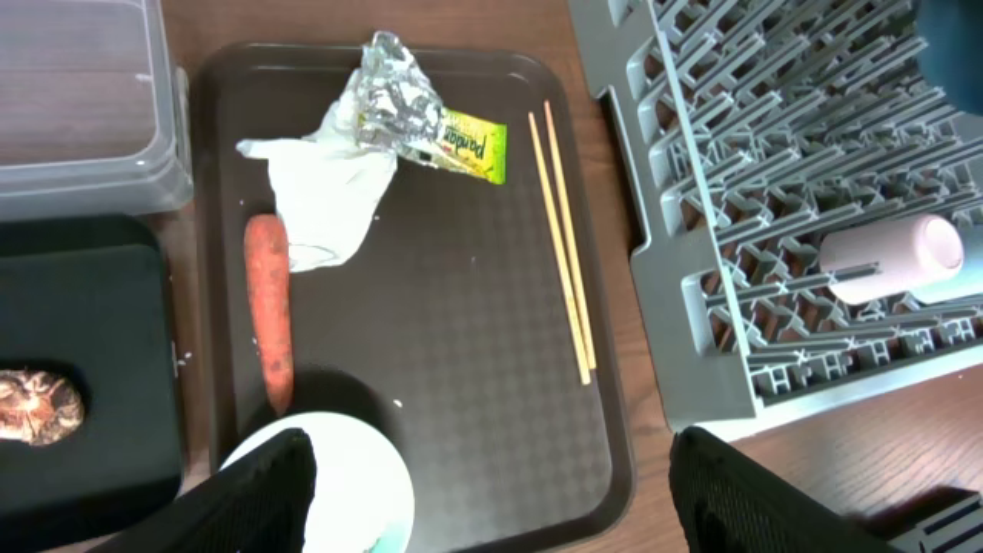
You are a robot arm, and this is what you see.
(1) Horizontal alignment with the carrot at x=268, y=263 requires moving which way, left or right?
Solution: left
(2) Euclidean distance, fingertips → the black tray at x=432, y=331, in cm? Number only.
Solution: 29.3
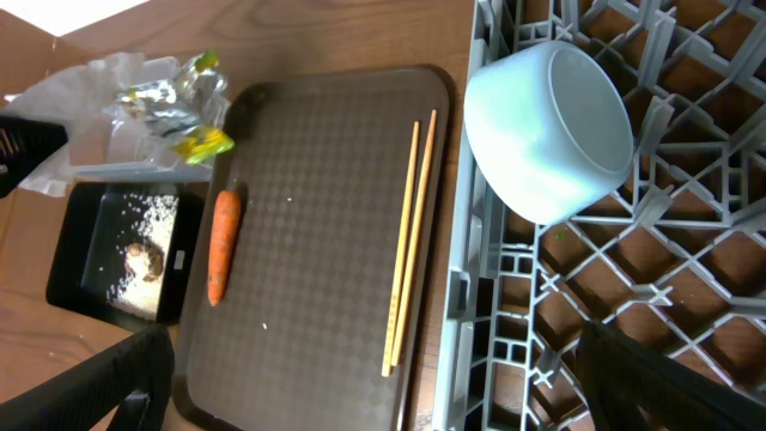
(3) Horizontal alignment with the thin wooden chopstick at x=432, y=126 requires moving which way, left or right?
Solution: right
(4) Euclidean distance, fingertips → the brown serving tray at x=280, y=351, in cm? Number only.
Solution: 34.7
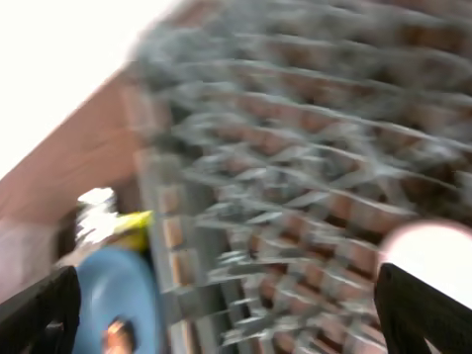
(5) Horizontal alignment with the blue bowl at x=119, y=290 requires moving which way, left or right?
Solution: left
